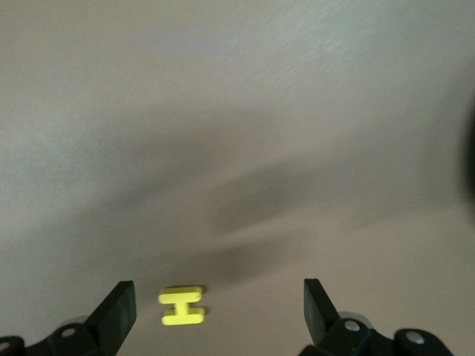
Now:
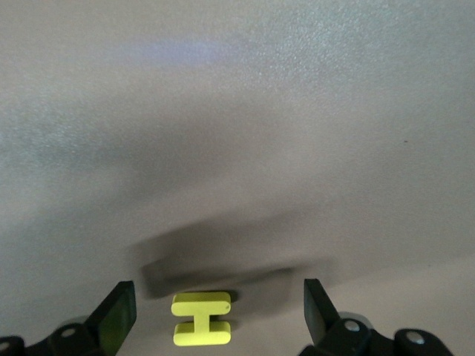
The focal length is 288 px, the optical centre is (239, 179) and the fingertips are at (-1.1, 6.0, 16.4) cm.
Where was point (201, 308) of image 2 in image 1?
[180, 297]
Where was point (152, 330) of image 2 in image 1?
[147, 314]
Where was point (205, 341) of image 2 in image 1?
[184, 321]
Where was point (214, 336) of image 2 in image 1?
[191, 317]
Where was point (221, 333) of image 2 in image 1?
[196, 315]
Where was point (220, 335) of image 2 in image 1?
[196, 317]
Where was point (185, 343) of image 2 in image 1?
[170, 323]
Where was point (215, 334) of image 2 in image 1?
[192, 316]
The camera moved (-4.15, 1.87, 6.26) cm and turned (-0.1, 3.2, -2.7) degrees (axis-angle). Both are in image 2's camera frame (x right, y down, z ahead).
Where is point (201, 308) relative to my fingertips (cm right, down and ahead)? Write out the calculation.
Same point in image 1: (180, 297)
Lens distortion: small
With the camera's turn undone = (180, 297) rotated by (0.1, -3.2, 2.7) degrees = (157, 295)
Disparity in x = 157 - 201 = -44 px
Pixels from centre = 157 - 239 = -82 px
Depth = (focal length · move right - pixels from centre · move ahead) / disparity = (288 · (-4.15) - (-82) · 6.26) / (-44) = (-1195.2 - (-513.32)) / (-44) = -681.88 / (-44) = 15.5 cm
Right of the camera = (x - centre x) · depth / focal length = (201 - 239) · 15.5 / 288 = -2.0 cm
Down from the camera = (y - centre y) · depth / focal length = (308 - 179) · 15.5 / 288 = 6.9 cm
Offset = (right, down, depth) - fingertips = (-2.0, 6.9, 15.5) - (-1.1, 6.0, 16.4) = (-0.9, 0.9, -0.9) cm
Between the fingers? yes
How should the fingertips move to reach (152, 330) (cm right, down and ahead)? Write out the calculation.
Same point in image 1: (147, 314)
Lens distortion: small
With the camera's turn undone = (147, 314) rotated by (0.1, -3.2, 2.7) degrees = (123, 311)
Disparity in x = 123 - 152 = -29 px
Pixels from centre = 123 - 239 = -116 px
Depth = (focal length · move right - pixels from centre · move ahead) / disparity = (288 · (-4.15) - (-116) · 6.26) / (-29) = (-1195.2 - (-726.16)) / (-29) = -469.04 / (-29) = 16.2 cm
Right of the camera ≈ -5.0 cm
Down from the camera ≈ 8.6 cm
Offset = (right, down, depth) - fingertips = (-5.0, 8.6, 16.2) - (-1.1, 6.0, 16.4) = (-3.9, 2.6, -0.2) cm
Between the fingers? no
